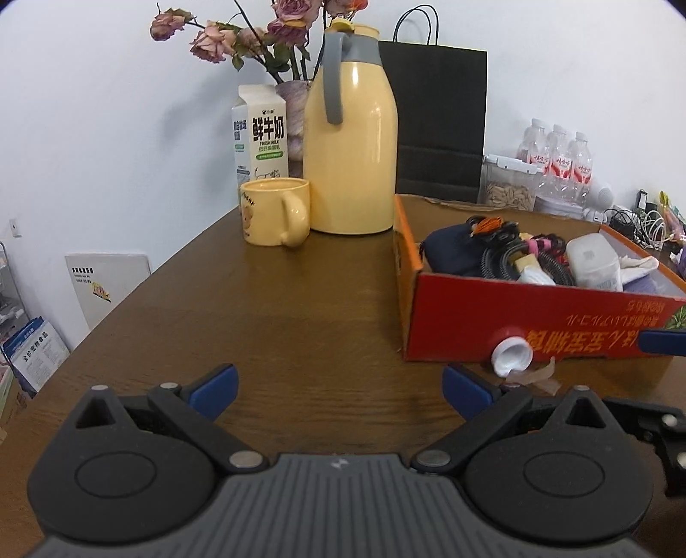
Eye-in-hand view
(1) Point [563, 86] — depth? No need to be exact. Answer in a sentence.
Solution: That's 491mm.
(2) Let me know the depth of point [428, 242]. No need to be exact. Tell me briefly.
Solution: Close to 294mm.
(3) Point [416, 302] or point [185, 437]: which one is farther away from the camera? Answer in a sentence.
Solution: It would be point [416, 302].
(4) Give me the range from the camera to point [306, 439]. No need to be exact. Tell me briefly.
Solution: Roughly 165mm from the viewpoint.
